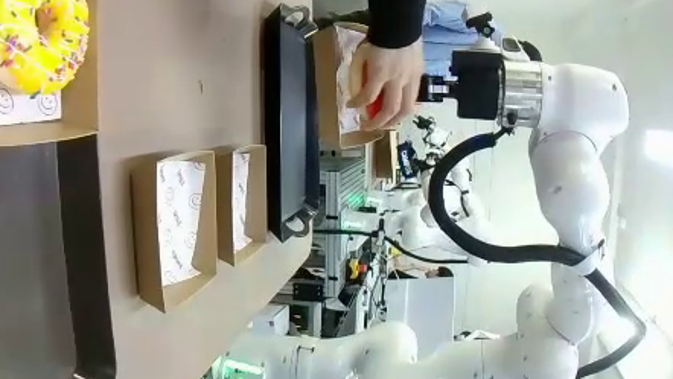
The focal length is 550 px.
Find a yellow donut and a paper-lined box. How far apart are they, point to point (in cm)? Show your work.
Yellow donut: pixel (19, 55), depth: about 28.3 cm
Paper-lined box: pixel (174, 187), depth: about 57.3 cm
Offset across the image: about 6.3 cm
Depth offset = 57.3 - 28.3 = 29.0 cm
Distance = sqrt(offset across the image^2 + depth offset^2) = sqrt(6.3^2 + 29.0^2) = 29.7 cm
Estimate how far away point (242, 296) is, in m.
0.823
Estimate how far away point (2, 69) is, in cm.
28.3
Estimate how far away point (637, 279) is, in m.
3.346
